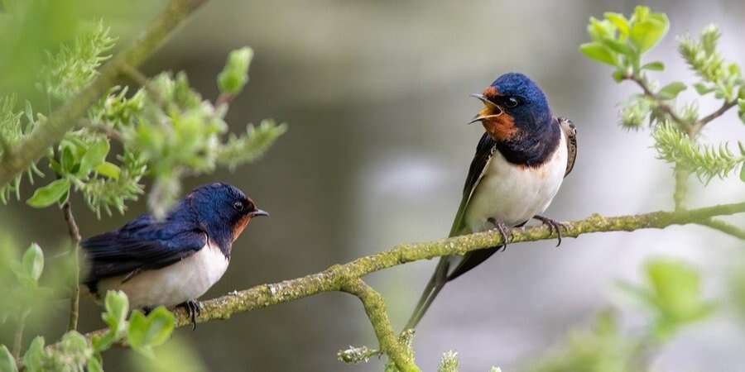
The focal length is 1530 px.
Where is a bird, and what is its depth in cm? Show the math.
Location: (507, 172)
Edge pixels: (412, 328), (544, 95)
Size in pixels = √((544 − 412)² + (328 − 95)²) = 268 px
Actual size ≈ 16.5 cm
Distance from the camera = focal length × actual size / size in pixels = 1530 × 16.5 / 268 = 94.2 cm
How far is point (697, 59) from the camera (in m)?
0.581
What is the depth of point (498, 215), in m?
0.954
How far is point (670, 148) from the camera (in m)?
0.623
